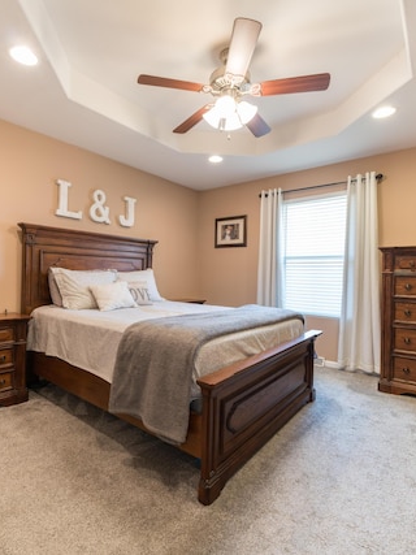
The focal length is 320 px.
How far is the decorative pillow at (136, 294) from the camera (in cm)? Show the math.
Endpoints: (124, 282), (151, 303)
Real size ≈ 37.2 cm
Apparent size = √((151 − 124)² + (303 − 282)²) = 34 px
Distance from the camera = focal length × real size / apparent size = 320 × 37.2 / 34 = 350.1 cm
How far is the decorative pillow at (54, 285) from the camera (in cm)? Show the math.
Endpoints: (54, 266), (55, 305)
Real size ≈ 37.9 cm
Apparent size = √((55 − 54)² + (305 − 266)²) = 39 px
Distance from the camera = focal length × real size / apparent size = 320 × 37.9 / 39 = 311.0 cm
